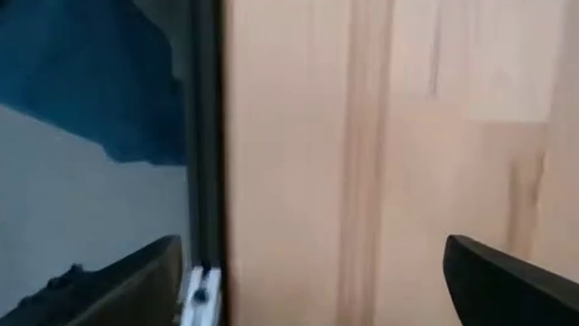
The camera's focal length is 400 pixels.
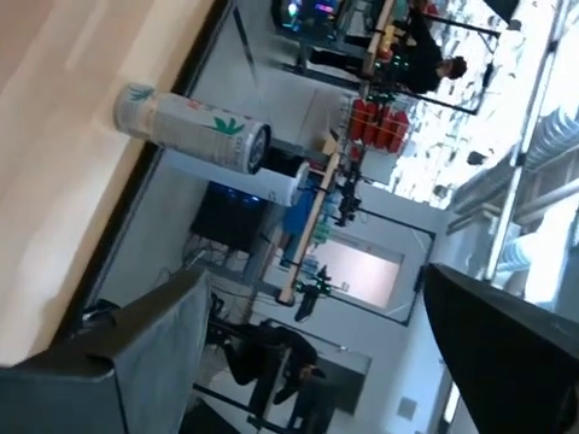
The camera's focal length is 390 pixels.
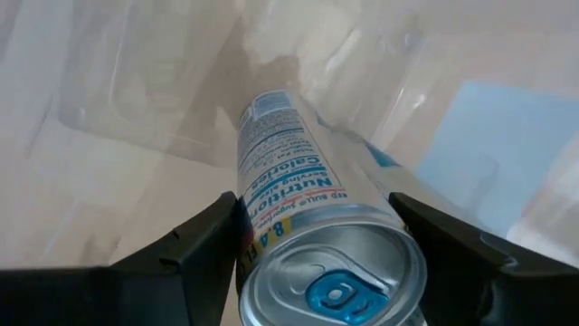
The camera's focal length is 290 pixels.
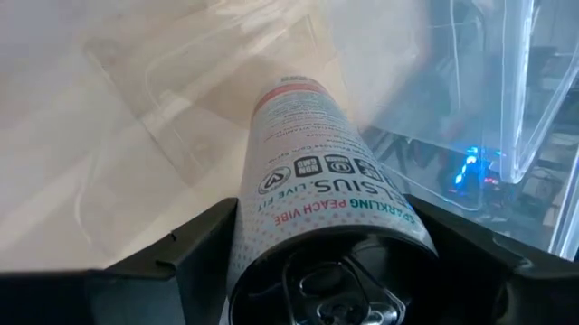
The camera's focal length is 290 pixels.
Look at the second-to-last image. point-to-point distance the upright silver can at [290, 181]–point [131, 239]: 17.2 cm
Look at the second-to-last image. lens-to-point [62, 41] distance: 15.7 cm
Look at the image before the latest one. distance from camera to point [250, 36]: 17.5 cm
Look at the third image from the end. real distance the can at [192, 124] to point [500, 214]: 400.3 cm
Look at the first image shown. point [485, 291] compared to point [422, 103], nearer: point [485, 291]
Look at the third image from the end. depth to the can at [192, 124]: 38.7 cm
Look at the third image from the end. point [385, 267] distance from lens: 420.1 cm
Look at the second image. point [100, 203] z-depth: 43.0 cm
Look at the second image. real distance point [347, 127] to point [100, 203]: 357.8 cm
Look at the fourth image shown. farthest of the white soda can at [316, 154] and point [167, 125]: point [167, 125]
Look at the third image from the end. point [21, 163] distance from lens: 31.4 cm
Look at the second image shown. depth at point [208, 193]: 293.6 cm
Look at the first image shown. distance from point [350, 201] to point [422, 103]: 7.2 cm
